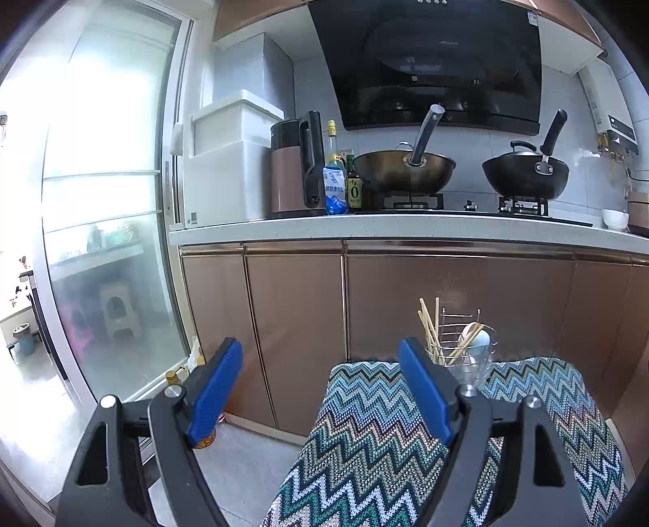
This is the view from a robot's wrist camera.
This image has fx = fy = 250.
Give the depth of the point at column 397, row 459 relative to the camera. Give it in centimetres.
Close to 29.4 centimetres.
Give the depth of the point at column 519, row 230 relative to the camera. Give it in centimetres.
Close to 38.7 centimetres.
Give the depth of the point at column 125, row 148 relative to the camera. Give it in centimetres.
Close to 62.8 centimetres.
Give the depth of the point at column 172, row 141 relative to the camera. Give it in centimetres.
Close to 62.9 centimetres.
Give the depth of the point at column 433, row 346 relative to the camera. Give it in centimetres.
Close to 41.0 centimetres.
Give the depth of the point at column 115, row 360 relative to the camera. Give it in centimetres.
Close to 66.4 centimetres.
